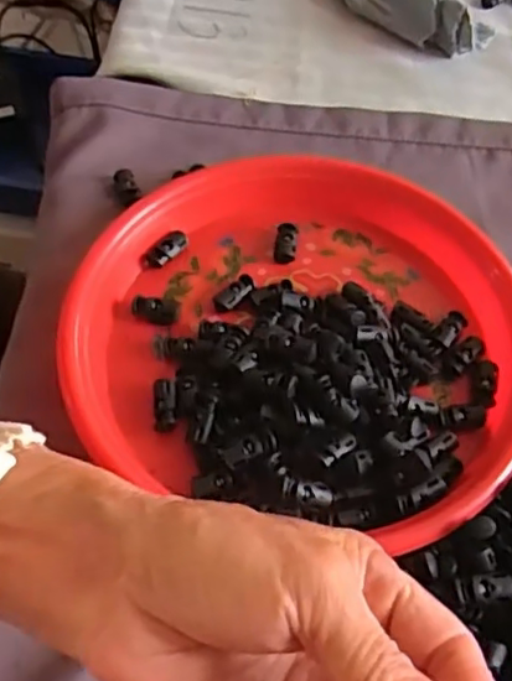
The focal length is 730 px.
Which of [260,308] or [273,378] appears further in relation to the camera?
[260,308]

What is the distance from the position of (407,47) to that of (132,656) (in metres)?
0.53

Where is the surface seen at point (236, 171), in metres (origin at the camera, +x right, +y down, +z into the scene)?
(-0.012, -0.109, 0.468)

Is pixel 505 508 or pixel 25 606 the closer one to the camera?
pixel 25 606

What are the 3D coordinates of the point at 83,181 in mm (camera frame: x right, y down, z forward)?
(-113, -106, 490)

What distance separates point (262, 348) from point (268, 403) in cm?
3.3

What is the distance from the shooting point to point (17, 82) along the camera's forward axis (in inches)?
36.97

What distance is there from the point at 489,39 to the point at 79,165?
35.6 cm

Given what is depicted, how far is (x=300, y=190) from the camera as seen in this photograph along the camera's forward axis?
0.47 metres

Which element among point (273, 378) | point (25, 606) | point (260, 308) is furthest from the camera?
point (260, 308)

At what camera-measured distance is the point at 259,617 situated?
0.642 feet

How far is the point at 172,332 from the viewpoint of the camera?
1.388ft

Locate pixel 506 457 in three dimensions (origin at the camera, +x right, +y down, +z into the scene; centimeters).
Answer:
(12.5, 5.8, 36.1)

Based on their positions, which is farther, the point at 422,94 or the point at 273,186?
the point at 422,94

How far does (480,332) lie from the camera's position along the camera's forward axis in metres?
0.43

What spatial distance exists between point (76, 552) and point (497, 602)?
197 millimetres

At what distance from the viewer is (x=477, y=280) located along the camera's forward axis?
1.396 ft

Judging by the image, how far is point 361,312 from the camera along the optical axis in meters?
0.42

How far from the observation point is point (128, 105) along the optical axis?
0.52 meters

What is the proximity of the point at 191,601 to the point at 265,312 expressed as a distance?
242 mm

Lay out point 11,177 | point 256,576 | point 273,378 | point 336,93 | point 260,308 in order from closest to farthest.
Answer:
point 256,576 < point 273,378 < point 260,308 < point 336,93 < point 11,177

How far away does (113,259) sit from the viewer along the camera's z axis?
1.402ft

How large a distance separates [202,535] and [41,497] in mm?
57
